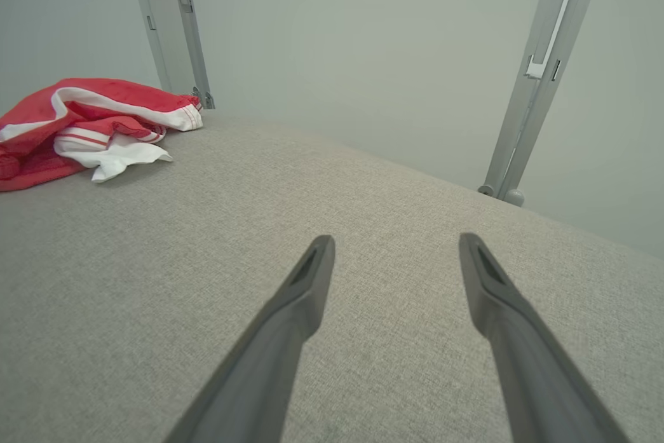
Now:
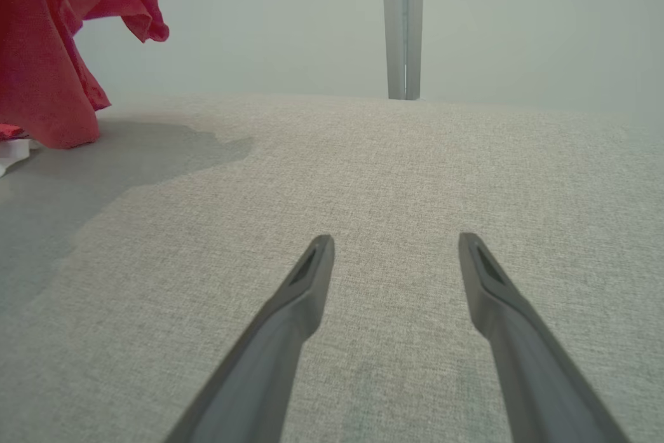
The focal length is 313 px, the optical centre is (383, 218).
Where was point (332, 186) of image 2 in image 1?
[445, 311]
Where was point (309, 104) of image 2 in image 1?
[424, 190]
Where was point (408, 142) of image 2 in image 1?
[526, 275]
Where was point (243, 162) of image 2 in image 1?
[357, 247]
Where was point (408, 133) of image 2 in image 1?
[527, 262]
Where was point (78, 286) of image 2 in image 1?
[183, 348]
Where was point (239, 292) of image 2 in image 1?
[338, 422]
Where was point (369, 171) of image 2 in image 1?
hidden
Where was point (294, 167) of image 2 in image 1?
[407, 271]
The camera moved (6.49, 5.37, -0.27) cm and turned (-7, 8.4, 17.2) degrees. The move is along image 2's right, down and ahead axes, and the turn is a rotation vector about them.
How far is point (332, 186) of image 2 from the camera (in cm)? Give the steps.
Same point in image 1: (445, 311)
Lens distortion: small
Without the rotation = (445, 311) rotated by (7, -8.4, -17.2) degrees = (416, 255)
Shift in x = 416 − 332 = 84 px
Pixels from centre = 416 − 383 = 33 px
Depth = (focal length × move right − pixels from centre × move ahead) / shift = (313 × 6.49 − 33 × (-0.27)) / 84 = (2031.37 − (-8.91)) / 84 = 2040.28 / 84 = 24.3 cm
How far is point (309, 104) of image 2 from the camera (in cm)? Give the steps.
Same point in image 1: (424, 190)
Lens distortion: small
Without the rotation = (424, 190) rotated by (7, -8.4, -17.2) degrees = (363, 147)
Shift in x = 363 − 309 = 54 px
Pixels from centre = 363 − 383 = -20 px
Depth = (focal length × move right − pixels from centre × move ahead) / shift = (313 × 6.49 − (-20) × (-0.27)) / 54 = (2031.37 − 5.4) / 54 = 2025.97 / 54 = 37.5 cm
